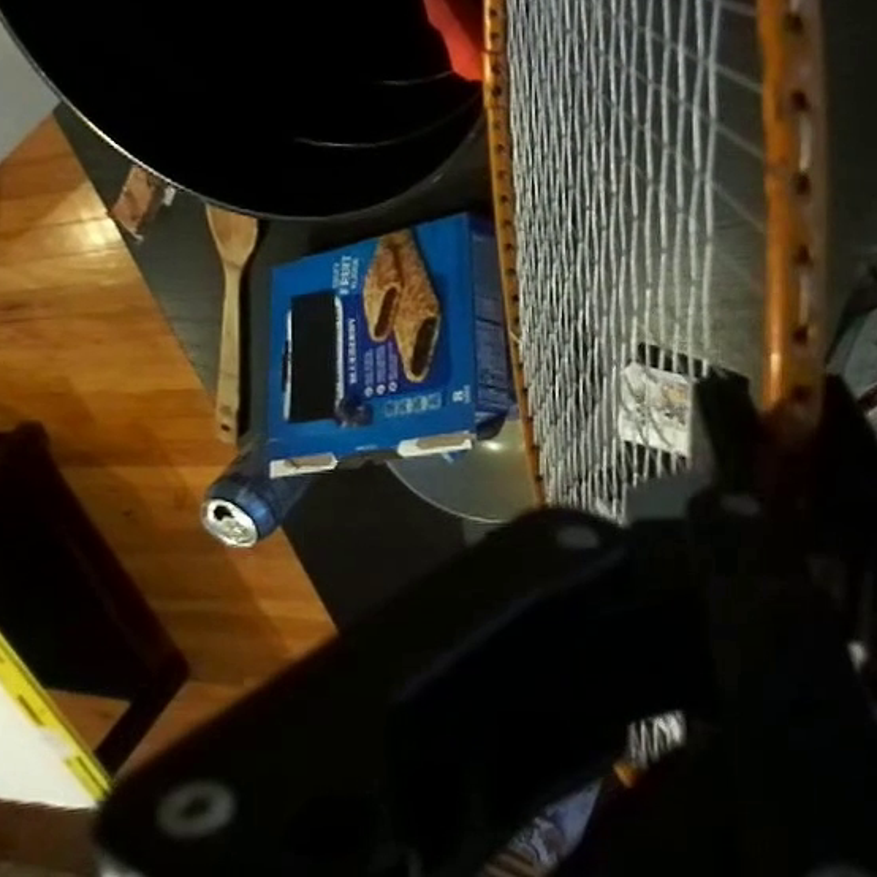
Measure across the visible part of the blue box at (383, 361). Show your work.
Real span ≈ 16.8 cm
Endpoints: (366, 241), (397, 454)
Span in the image = √((397 − 366)² + (454 − 241)²) = 215 px
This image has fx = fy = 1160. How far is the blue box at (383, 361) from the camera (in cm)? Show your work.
Distance = focal length × real span ÷ span in the image = 1160 × 16.8 ÷ 215 = 90.6 cm
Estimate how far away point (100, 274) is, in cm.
241.8
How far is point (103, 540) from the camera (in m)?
2.992
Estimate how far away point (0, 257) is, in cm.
251.2
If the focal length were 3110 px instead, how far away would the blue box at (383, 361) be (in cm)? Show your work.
Distance = focal length × real span ÷ span in the image = 3110 × 16.8 ÷ 215 = 243.0 cm
